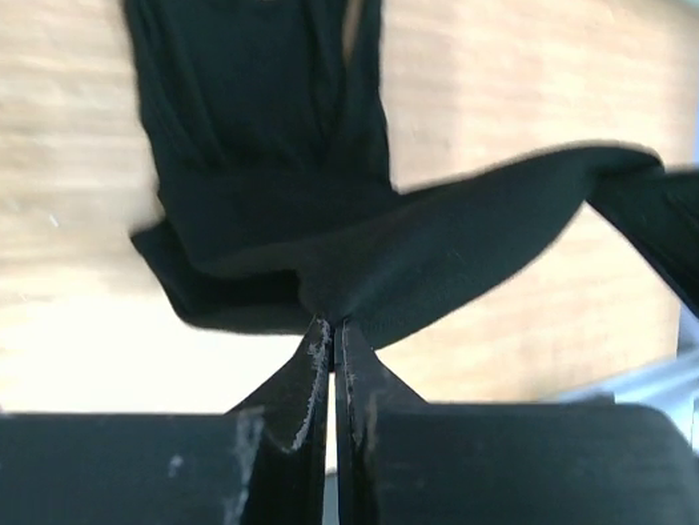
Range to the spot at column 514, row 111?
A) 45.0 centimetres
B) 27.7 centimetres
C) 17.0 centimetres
A
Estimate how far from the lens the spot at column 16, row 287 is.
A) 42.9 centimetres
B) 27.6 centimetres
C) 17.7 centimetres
B
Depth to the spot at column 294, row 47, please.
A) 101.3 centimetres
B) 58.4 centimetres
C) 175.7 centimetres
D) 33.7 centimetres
D
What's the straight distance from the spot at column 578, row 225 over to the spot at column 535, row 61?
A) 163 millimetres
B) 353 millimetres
A
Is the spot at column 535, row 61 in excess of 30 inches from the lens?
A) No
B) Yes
A
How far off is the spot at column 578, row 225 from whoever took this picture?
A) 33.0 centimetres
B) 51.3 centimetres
B
